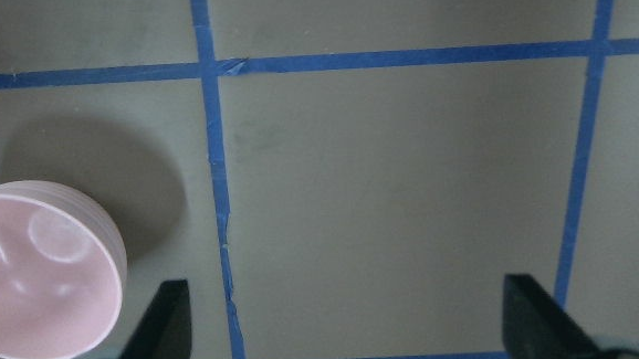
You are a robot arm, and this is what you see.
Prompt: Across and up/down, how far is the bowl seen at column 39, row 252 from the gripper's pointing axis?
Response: 19.9 centimeters left; 6.6 centimeters down

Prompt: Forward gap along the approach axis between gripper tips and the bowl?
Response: ~18.8 centimeters

